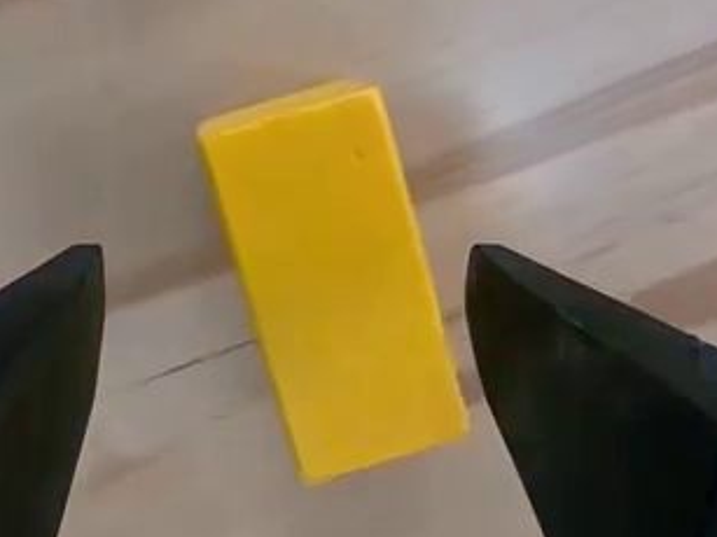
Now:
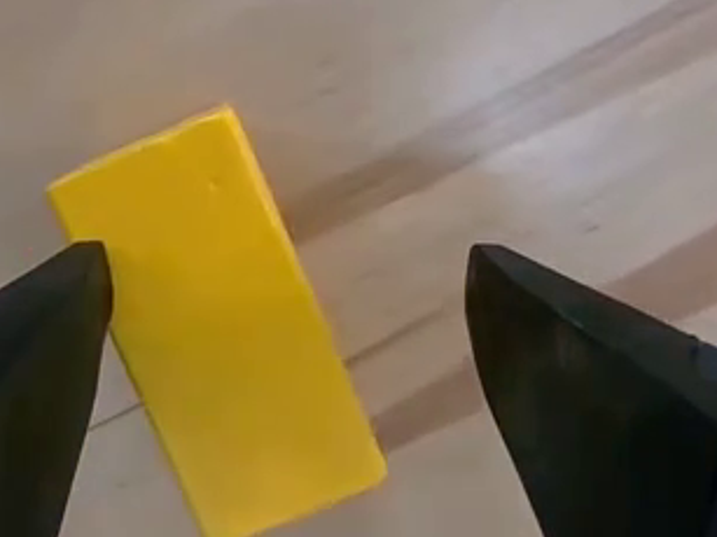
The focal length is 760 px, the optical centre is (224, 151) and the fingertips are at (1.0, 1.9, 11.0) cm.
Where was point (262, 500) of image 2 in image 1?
[354, 442]
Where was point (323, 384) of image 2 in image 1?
[420, 343]
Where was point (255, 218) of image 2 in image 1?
[389, 191]
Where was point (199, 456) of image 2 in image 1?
[303, 395]
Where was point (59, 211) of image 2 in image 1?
[207, 159]
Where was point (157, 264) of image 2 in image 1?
[291, 221]
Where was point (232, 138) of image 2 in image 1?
[376, 115]
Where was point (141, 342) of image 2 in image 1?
[262, 286]
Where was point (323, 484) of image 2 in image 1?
[410, 433]
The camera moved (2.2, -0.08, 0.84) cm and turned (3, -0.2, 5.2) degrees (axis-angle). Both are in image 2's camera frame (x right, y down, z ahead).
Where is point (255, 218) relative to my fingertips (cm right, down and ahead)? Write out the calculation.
In image 1: (389, 191)
Lens distortion: small
Corrected for the turn = (389, 191) rotated by (-3, 0.2, -5.2) degrees = (397, 216)
Shift in x = 397 - 255 = 142 px
Pixels from centre = 397 - 224 = 173 px
Depth = (focal length · move right - pixels from centre · move ahead) / shift = (760 · 2.2 - 173 · 0.84) / 142 = (1672 - 145.32) / 142 = 1526.68 / 142 = 10.8 cm
Right of the camera = (x - centre x) · depth / focal length = (255 - 224) · 10.8 / 760 = 0.4 cm
Down from the camera = (y - centre y) · depth / focal length = (218 - 151) · 10.8 / 760 = 1.0 cm
Offset = (right, down, depth) - fingertips = (0.4, 1.0, 10.8) - (1.0, 1.9, 11.0) = (-0.6, -0.9, -0.2) cm
If I closed now, would that point be between the fingertips? yes
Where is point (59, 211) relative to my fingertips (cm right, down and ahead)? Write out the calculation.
In image 1: (207, 159)
Lens distortion: small
Corrected for the turn = (207, 159) rotated by (-3, 0.2, -5.2) degrees = (212, 200)
Shift in x = 212 - 59 = 153 px
Pixels from centre = 212 - 224 = -12 px
Depth = (focal length · move right - pixels from centre · move ahead) / shift = (760 · 2.2 - (-12) · 0.84) / 153 = (1672 - (-10.08)) / 153 = 1682.08 / 153 = 11.0 cm
Right of the camera = (x - centre x) · depth / focal length = (59 - 224) · 11.0 / 760 = -2.4 cm
Down from the camera = (y - centre y) · depth / focal length = (211 - 151) · 11.0 / 760 = 0.9 cm
Offset = (right, down, depth) - fingertips = (-2.4, 0.9, 11.0) - (1.0, 1.9, 11.0) = (-3.4, -1.0, 0.0) cm
If I closed now, would that point be between the fingertips? maybe
